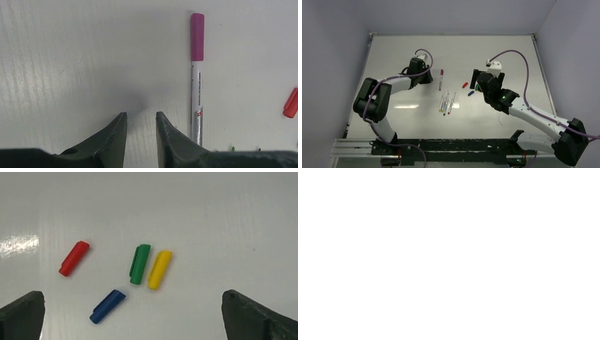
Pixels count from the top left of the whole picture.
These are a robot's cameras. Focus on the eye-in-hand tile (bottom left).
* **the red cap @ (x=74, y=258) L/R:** left
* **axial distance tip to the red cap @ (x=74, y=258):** 4.7 in
